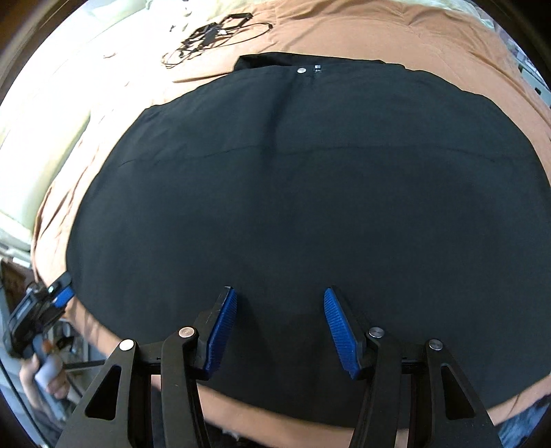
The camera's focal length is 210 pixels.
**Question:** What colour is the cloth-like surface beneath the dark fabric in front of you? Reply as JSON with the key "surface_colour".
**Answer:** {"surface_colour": "peach"}

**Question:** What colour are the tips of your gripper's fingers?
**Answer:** The tips of the gripper's fingers are blue.

**Question:** The point at (x=449, y=170) further away than the point at (x=147, y=372)? Answer yes or no.
**Answer:** yes

**Question:** I'm trying to figure out if the point at (x=354, y=283) or the point at (x=336, y=175) is closer to the camera. Which?
**Answer:** point at (x=354, y=283)

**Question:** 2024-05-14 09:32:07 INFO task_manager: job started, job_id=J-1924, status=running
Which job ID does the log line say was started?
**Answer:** The log line says that job J-1924 was started.

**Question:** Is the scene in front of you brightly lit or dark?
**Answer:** Brightly lit

**Question:** Depth estimate for the black garment at (x=293, y=193), please. In cm, please. Round it.
**Answer:** 15

